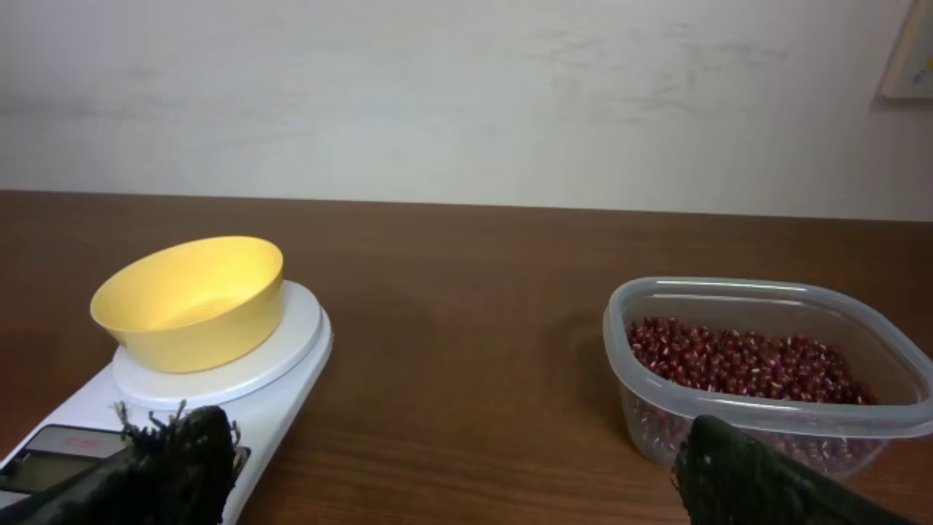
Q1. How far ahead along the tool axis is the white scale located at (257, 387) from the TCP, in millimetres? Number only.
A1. 171

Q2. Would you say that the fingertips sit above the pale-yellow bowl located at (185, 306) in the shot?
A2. no

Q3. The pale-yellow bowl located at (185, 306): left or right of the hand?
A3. left

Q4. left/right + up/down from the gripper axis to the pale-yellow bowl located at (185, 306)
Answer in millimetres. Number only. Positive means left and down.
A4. [+215, +111]

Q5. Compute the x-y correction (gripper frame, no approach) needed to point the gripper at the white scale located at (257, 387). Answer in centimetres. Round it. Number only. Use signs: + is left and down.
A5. [+13, +13]

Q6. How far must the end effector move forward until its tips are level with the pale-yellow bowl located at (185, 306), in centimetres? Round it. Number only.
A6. 24

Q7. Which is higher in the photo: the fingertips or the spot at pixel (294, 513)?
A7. the fingertips

